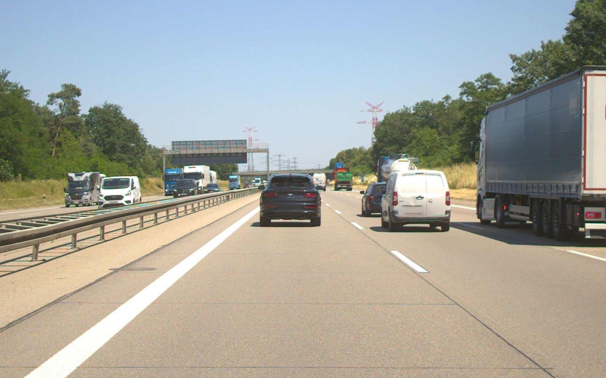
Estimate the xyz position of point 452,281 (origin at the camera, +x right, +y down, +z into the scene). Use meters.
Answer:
(2.26, 1.40, 18.49)

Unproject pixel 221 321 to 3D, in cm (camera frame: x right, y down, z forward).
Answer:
(-87, 141, 1303)

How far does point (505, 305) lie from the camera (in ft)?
49.2

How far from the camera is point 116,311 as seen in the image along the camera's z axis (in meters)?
14.0

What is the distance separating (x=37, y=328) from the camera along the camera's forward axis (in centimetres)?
1238

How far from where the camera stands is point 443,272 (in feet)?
66.1

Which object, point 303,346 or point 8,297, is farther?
point 8,297

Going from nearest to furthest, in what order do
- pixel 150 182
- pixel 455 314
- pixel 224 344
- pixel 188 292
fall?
1. pixel 224 344
2. pixel 455 314
3. pixel 188 292
4. pixel 150 182

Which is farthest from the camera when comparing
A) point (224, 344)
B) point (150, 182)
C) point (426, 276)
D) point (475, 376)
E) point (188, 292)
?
point (150, 182)

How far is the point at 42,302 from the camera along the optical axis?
15116 mm

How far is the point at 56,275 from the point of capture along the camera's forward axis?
19.2 meters

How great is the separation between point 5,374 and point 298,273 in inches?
419

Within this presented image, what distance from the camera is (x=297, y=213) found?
3690cm

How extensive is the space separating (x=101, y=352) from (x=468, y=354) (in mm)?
3235

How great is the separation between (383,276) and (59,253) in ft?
27.3

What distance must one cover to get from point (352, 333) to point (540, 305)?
12.3 ft

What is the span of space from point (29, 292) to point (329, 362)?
7296 mm

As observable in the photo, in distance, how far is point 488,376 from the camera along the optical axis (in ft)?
31.5

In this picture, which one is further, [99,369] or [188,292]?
[188,292]

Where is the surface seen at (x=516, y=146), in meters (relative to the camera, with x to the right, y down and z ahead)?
(6.44, -1.27, 36.76)

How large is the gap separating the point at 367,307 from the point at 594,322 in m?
2.77

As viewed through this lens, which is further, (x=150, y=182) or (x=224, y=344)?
(x=150, y=182)

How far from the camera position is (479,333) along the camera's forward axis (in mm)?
12214
